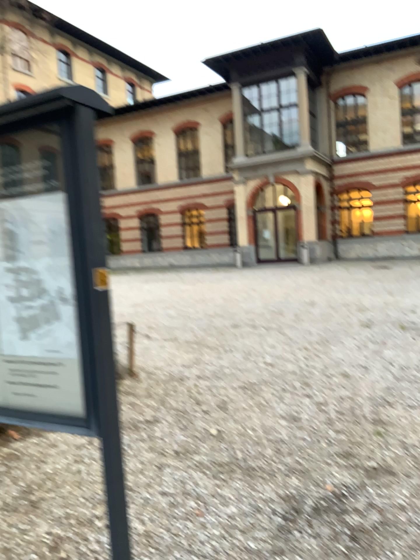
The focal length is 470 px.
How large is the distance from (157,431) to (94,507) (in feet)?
3.36

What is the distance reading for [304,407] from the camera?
3990 millimetres

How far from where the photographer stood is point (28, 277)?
5.69ft

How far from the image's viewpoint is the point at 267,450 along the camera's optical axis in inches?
127

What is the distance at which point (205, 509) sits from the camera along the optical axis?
2570 mm

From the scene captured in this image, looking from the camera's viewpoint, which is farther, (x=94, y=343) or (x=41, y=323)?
(x=41, y=323)

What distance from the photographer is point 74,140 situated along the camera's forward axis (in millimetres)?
1562

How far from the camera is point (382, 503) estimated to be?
101 inches

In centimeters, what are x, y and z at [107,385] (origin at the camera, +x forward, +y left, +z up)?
(160, 35, -38)

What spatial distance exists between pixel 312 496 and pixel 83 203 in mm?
2121

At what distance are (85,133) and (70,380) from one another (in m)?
0.87

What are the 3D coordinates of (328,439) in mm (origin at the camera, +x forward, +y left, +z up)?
(3367, -854, -1189)

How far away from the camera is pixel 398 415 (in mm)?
3732

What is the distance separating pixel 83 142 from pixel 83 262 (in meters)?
0.40

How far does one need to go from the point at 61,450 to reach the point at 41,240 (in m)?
2.24

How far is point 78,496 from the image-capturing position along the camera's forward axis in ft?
9.04

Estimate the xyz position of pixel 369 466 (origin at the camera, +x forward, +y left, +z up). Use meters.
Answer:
(2.98, -1.02, -1.22)

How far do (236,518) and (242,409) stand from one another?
4.98 ft

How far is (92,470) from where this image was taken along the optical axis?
10.0ft
